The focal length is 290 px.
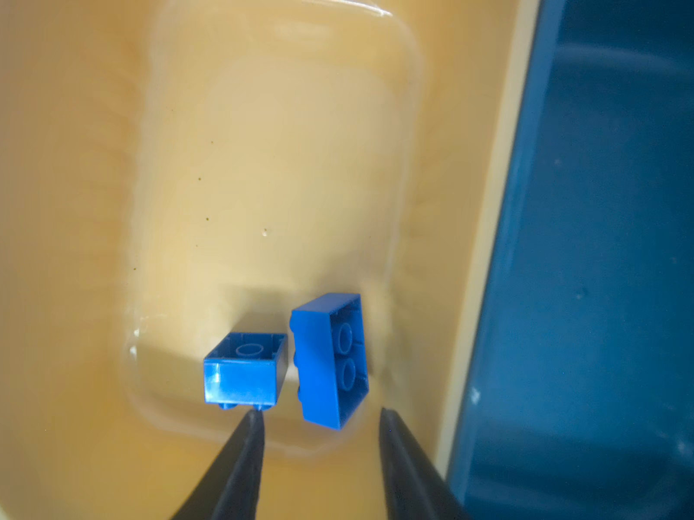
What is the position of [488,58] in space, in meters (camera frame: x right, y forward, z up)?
(0.044, 0.096, 0.060)

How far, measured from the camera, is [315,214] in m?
0.149

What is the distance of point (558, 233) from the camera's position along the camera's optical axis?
0.157 meters

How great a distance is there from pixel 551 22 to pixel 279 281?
0.134 meters

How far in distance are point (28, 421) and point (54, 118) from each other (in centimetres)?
11.2

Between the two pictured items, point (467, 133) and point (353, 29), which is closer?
point (467, 133)

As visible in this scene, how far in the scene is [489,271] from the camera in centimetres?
9.1

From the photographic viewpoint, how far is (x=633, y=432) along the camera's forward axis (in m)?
0.167

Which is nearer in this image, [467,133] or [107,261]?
[467,133]

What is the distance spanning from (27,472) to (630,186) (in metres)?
0.288

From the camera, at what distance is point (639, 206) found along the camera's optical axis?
158 mm

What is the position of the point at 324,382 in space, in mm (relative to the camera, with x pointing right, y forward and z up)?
(-10, 121, -48)

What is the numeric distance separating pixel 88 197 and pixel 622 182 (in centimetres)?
25.2

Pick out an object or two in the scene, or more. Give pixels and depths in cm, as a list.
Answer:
- yellow tub (61, 225): 11.0 cm

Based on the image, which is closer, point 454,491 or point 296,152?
point 454,491

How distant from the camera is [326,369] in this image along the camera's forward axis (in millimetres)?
121

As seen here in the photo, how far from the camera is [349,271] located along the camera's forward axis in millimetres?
152

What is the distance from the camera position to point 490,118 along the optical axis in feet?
0.298
